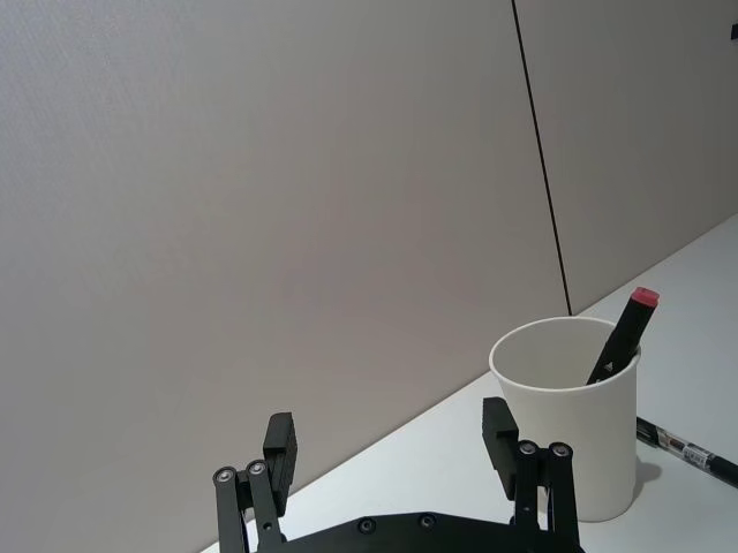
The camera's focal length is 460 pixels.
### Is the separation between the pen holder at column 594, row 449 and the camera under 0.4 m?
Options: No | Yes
Yes

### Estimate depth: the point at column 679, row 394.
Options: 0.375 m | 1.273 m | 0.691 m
0.375 m

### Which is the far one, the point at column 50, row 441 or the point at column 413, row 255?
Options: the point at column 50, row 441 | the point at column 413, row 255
the point at column 413, row 255

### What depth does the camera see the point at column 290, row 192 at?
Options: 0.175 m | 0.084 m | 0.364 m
0.364 m

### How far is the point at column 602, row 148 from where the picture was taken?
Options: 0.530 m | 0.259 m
0.530 m

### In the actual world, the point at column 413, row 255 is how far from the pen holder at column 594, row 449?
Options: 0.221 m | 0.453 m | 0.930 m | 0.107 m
0.221 m

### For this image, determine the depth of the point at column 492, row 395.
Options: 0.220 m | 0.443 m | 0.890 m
0.443 m

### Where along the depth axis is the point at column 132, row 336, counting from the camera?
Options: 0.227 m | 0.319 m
0.319 m

